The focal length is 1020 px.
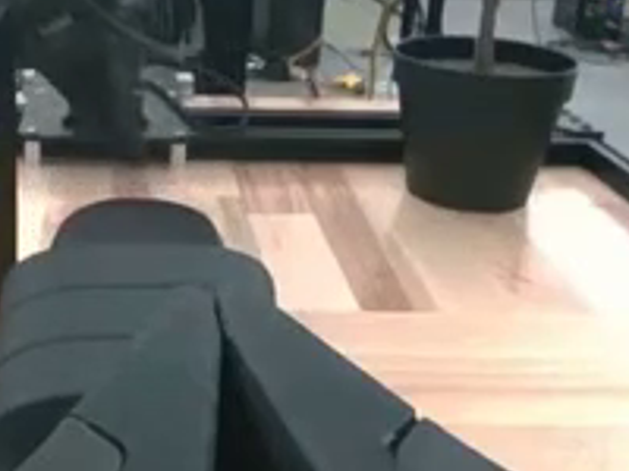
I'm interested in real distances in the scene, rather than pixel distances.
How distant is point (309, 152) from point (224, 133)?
64mm

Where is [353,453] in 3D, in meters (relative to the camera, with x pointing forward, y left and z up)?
(0.072, -0.002, -0.015)

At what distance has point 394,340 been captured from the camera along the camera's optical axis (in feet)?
1.42

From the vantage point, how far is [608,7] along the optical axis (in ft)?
13.88

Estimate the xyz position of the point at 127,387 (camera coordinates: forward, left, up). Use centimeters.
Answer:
(8.0, 1.5, -1.2)

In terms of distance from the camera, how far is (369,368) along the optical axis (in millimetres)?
414

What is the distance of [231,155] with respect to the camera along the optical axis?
76.2 centimetres

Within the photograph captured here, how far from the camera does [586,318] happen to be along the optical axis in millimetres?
470

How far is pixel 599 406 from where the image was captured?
1.331 feet

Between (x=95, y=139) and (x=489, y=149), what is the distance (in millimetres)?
273

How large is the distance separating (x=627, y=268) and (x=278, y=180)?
228 mm

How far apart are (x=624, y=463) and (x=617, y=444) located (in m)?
0.01

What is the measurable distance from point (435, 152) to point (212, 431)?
635mm

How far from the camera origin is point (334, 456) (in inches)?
2.81

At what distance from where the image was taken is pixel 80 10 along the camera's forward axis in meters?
0.47

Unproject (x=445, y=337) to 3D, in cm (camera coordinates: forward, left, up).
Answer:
(44.1, -5.1, -4.1)

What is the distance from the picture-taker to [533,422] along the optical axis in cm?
39.1
